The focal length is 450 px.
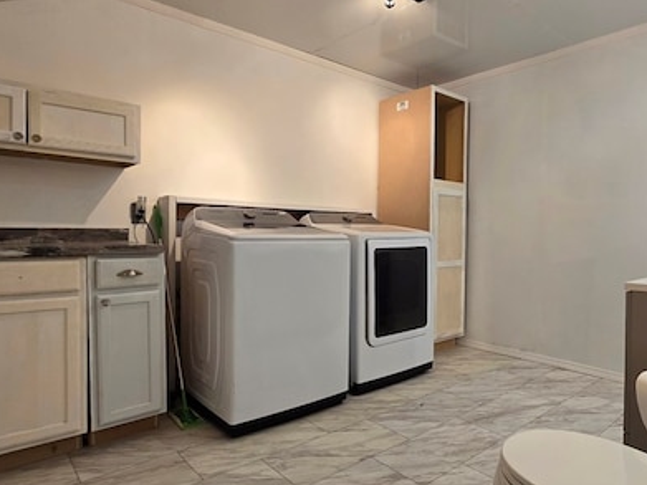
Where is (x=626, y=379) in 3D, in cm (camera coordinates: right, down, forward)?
(110, 50, 147)

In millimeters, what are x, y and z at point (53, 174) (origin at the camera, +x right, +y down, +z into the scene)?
(-1380, -350, 2609)

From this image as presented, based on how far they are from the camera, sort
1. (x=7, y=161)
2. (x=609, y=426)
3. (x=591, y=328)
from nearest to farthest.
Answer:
(x=609, y=426)
(x=7, y=161)
(x=591, y=328)

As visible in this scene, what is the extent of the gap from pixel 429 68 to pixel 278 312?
2.51m

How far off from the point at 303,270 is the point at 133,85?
4.91ft

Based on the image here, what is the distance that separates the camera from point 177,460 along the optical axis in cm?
208

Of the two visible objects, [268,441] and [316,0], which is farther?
[316,0]

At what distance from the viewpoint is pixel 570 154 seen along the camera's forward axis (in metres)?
3.11

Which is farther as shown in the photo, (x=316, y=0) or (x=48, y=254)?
(x=316, y=0)

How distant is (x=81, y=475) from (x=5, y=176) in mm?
1489

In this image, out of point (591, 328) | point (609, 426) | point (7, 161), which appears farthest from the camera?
point (591, 328)

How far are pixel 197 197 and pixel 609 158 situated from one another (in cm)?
278

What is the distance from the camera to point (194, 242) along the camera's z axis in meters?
2.63

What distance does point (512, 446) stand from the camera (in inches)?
41.6

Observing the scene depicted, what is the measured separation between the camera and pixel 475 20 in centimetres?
283

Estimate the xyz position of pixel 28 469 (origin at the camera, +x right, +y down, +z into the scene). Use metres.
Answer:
(-1.22, 0.96, 2.08)

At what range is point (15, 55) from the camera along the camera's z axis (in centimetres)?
254

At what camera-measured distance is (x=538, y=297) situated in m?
3.30

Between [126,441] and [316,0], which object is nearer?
[126,441]

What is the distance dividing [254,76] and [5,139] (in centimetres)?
156

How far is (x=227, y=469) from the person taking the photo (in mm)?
1973

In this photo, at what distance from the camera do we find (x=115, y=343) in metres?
2.28

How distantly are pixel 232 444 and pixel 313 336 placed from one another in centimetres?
65
